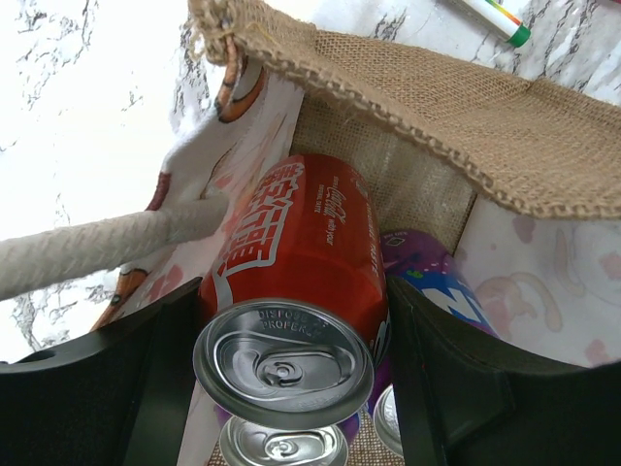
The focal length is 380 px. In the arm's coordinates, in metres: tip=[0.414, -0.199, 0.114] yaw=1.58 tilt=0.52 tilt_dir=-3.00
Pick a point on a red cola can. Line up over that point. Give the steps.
Red cola can: pixel (296, 262)
Going straight down, the gripper lands at: (295, 285)
Gap right in the picture ≈ 0.004 m
Gap up in the picture ≈ 0.026 m
Picture right, in the arm's axes = (cos(yaw), sin(yaw)) = (cos(1.58), sin(1.58)) = (-0.009, 1.000)
Picture up, in the arm's axes = (-sin(yaw), cos(yaw)) = (-1.000, -0.009)
Move = gap right × picture right + gap up × picture up = 0.004 × (-0.009, 1.000) + 0.026 × (-1.000, -0.009) = (-0.026, 0.004) m
Target = tip + move = (0.414, -0.199) + (-0.026, 0.004) = (0.388, -0.195) m
Distance to move = √((-0.026)² + 0.004²) = 0.026 m
Already lined up (within 0.02 m)? 0.026 ≥ 0.02, so no
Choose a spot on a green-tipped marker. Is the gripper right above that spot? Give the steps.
Green-tipped marker: pixel (495, 17)
Going straight down, the gripper lands at: (295, 285)
Gap right in the picture ≈ 0.089 m
Gap up in the picture ≈ 0.105 m
Picture right, in the arm's axes = (cos(yaw), sin(yaw)) = (cos(1.58), sin(1.58)) = (-0.009, 1.000)
Picture up, in the arm's axes = (-sin(yaw), cos(yaw)) = (-1.000, -0.009)
Move = gap right × picture right + gap up × picture up = 0.089 × (-0.009, 1.000) + 0.105 × (-1.000, -0.009) = (-0.106, 0.088) m
Target = tip + move = (0.414, -0.199) + (-0.106, 0.088) = (0.308, -0.111) m
Distance to move = √((-0.106)² + 0.088²) = 0.138 m
Lined up (within 0.02 m)? 0.138 ≥ 0.02, so no
